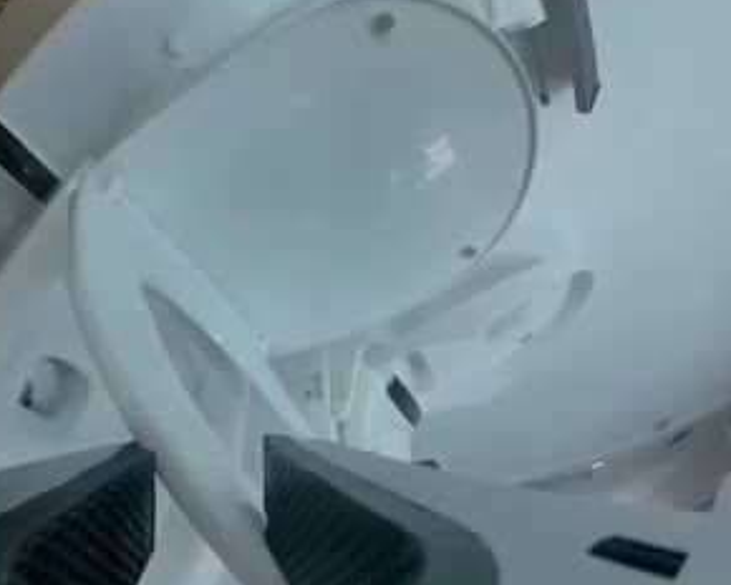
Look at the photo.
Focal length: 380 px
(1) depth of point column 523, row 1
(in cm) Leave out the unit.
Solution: 47.0
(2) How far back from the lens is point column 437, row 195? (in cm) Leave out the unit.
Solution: 41.0
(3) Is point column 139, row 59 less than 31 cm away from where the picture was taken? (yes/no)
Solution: no
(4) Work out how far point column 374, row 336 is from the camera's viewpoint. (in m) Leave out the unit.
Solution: 0.862
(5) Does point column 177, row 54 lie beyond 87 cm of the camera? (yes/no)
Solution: no
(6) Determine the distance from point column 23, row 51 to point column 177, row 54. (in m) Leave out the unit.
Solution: 0.252
